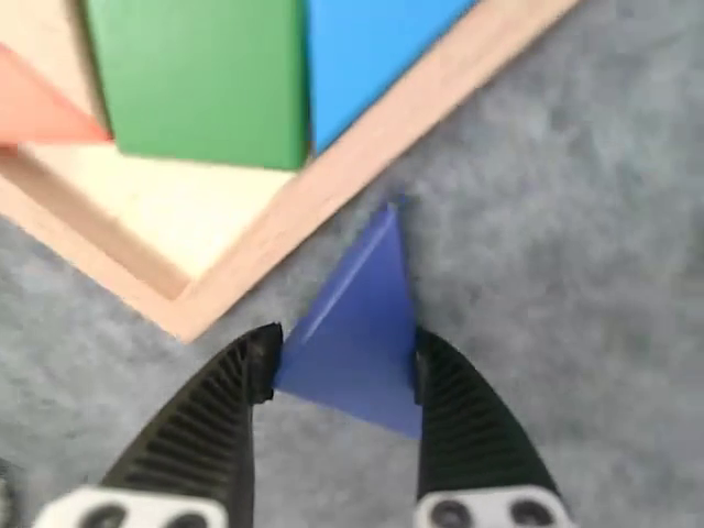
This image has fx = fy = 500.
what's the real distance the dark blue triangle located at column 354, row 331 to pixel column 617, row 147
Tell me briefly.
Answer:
Roughly 64 mm.
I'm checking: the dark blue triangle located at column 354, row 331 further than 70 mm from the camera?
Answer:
Yep.
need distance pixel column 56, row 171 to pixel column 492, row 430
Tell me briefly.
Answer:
approx 104 mm
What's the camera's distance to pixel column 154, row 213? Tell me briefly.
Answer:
Estimated at 112 mm.
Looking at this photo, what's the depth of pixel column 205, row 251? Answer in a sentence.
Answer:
It's about 115 mm away.
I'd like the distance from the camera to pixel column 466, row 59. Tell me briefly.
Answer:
Roughly 80 mm.
